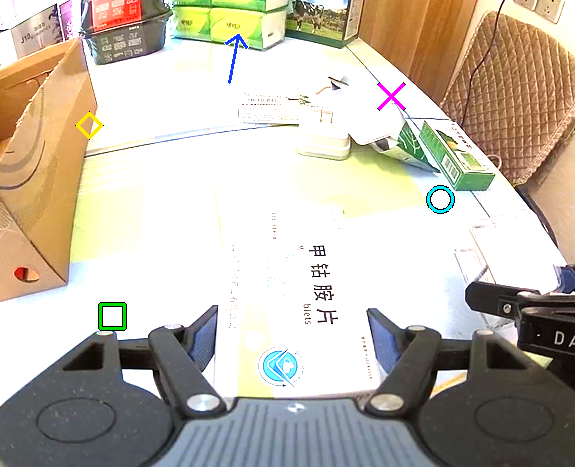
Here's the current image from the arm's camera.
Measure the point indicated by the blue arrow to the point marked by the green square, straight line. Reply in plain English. 21.8 in or so.
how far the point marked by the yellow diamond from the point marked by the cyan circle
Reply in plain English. 18.3 in or so.
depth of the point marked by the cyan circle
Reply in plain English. That's 12.7 in.
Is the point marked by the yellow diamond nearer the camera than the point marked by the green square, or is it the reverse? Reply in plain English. the point marked by the green square
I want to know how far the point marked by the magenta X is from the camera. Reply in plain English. Its depth is about 18.3 in.
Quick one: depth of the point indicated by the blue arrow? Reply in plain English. Depth: 20.9 in.
